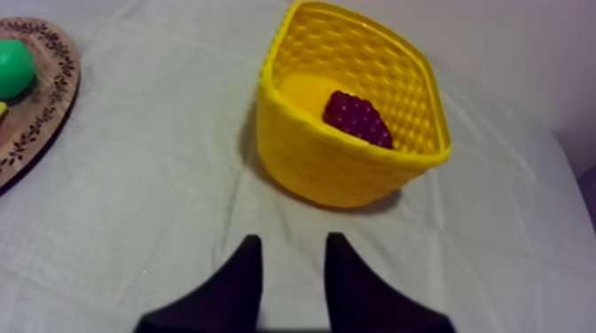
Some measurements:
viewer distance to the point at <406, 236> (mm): 351
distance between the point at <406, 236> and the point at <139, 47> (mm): 384
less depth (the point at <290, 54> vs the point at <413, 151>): point at <413, 151>
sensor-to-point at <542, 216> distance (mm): 475
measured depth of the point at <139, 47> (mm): 372
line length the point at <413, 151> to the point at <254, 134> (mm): 167
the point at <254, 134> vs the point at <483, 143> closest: point at <254, 134>
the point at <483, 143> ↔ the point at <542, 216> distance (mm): 164
